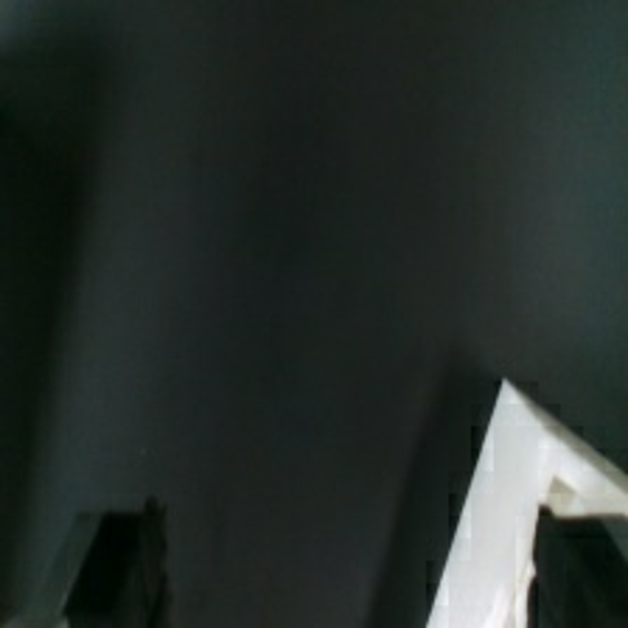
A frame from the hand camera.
What is the true 3D distance from point column 96, row 93 to point column 144, row 427 in cm? Round it. Write numbers in words.
Seven centimetres.
What is the true 3D distance from point column 79, row 85 to point column 421, row 548 in cm? Round it. Write numbers in words.
Sixteen centimetres.
What is the true 3D distance from point column 466, row 292 to point column 116, row 497 in cm? Round it. Write numbers in words.
Fourteen centimetres.
Say the depth of point column 116, row 497. I need it in cm. Round it. Write numbers in words.
Seventeen centimetres.
Verify: point column 421, row 548 has smaller depth from the camera than point column 79, row 85.
Nope.
What's the distance to point column 96, row 93 from the camera position in cm? Round it. Write numbers in words.
Sixteen centimetres.
What's the distance to point column 35, row 435 from the camera position in cm? Round it. Write numbers in words.
Seventeen centimetres.
Find the distance between point column 466, row 292 and the camera. I need it in cm. Round it. Write numbers in words.
Seventeen centimetres.
